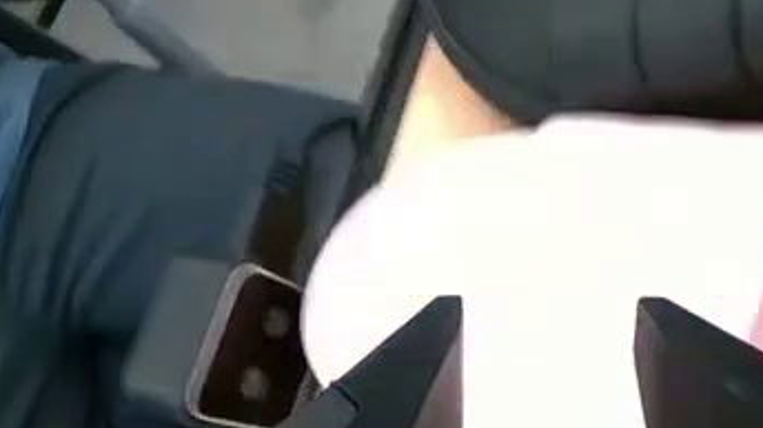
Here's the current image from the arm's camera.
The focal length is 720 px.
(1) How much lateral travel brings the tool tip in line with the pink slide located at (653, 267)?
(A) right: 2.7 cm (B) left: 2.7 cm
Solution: (A) right: 2.7 cm
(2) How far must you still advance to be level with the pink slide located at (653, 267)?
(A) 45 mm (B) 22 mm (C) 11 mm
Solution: (A) 45 mm
